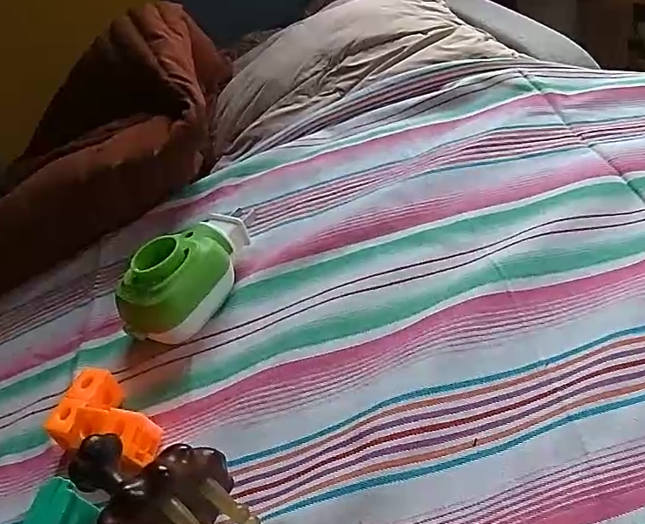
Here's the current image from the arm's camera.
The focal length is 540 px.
Q: Depth-wise, which is further back, the spot at column 355, row 219 or the spot at column 245, row 189?
A: the spot at column 245, row 189
Q: The striped bedspread at column 557, row 337: less than 260 mm from camera?
A: yes
Q: in the picture how much farther away the spot at column 641, row 50 is than the spot at column 278, row 81
A: 215 mm
Q: What's the depth of the spot at column 230, row 280 in this frame?
A: 279 mm
Q: Guess how far the spot at column 250, row 103 is from the lens.
A: 554 mm
Q: camera to the spot at column 557, row 231 distance pls
A: 253 mm
